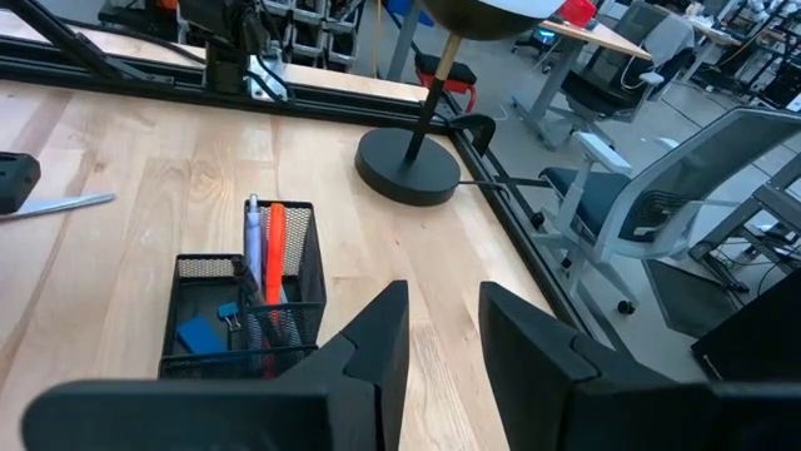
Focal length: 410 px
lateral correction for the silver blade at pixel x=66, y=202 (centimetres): 32.5 to the left
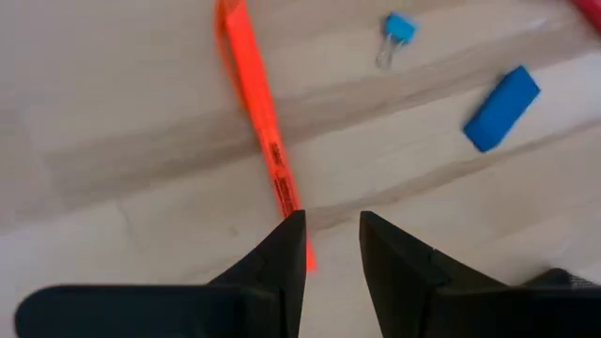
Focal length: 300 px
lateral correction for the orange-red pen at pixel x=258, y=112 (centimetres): 3.0 to the left
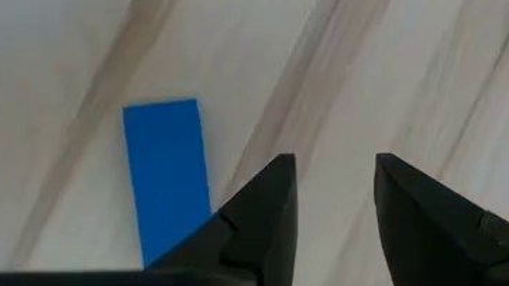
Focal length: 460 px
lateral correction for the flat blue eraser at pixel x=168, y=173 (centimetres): 4.5 to the left
